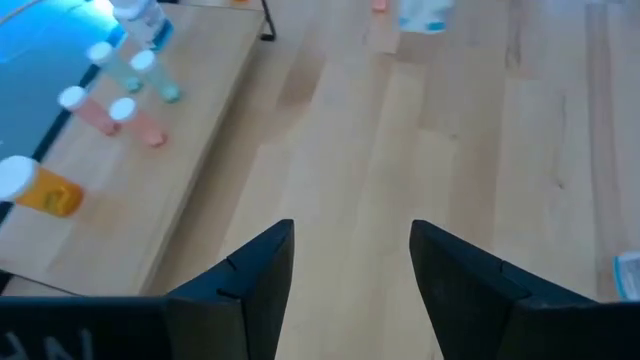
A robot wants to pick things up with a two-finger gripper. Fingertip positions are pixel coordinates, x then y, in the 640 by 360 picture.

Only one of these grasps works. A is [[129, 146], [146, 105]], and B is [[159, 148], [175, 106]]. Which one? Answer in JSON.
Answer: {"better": "A", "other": "misses"}

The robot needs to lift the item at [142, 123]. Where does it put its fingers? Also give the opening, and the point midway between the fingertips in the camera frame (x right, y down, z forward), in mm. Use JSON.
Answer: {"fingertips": [[123, 140], [156, 110]], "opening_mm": 48, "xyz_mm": [-200, -64, 351]}

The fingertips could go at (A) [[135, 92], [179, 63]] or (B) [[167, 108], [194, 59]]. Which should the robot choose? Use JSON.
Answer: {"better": "A", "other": "misses"}

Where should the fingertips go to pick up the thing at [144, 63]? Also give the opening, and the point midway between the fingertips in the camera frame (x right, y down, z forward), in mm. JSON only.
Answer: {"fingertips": [[141, 90], [175, 67]], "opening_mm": 48, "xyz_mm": [-192, -122, 375]}

